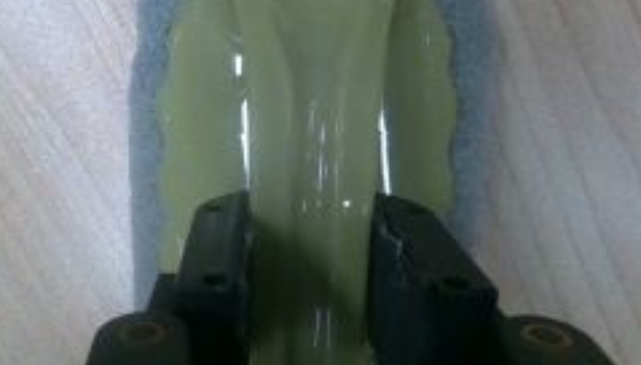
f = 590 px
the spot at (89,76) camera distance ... 14.5 centimeters
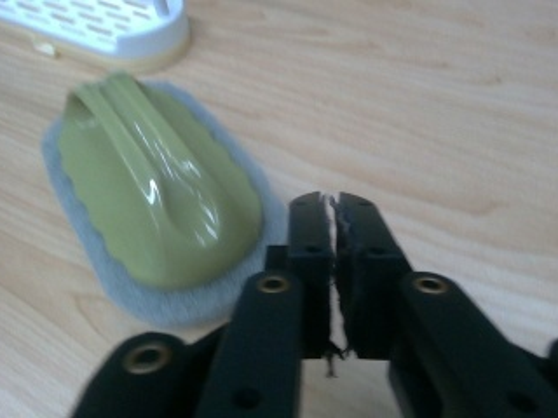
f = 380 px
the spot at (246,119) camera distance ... 21.8 centimeters
